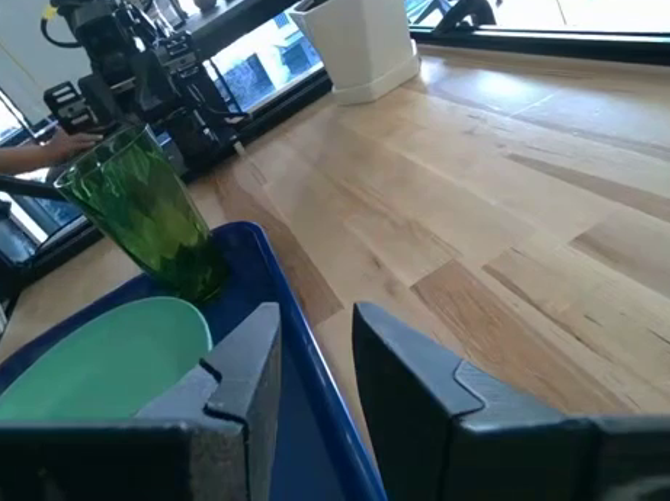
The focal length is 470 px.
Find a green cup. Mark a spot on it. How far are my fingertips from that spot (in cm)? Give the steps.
Where the fingertips would meet: at (320, 322), depth ≈ 10.9 cm
Green cup: at (119, 182), depth ≈ 38.6 cm
Ahead = object depth - fingertip depth = 38.6 - 10.9 = 27.7 cm
Right of the fingertips ≈ -13.8 cm
Down from the fingertips ≈ -6.7 cm
Straight-line distance = sqrt(ahead^2 + right^2 + down^2) = sqrt(27.7^2 + (-13.8)^2 + (-6.7)^2) = 31.7 cm
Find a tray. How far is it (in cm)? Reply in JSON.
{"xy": [323, 469], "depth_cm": 25.7}
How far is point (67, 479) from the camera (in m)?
0.035
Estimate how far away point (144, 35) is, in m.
0.634
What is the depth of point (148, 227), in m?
0.408
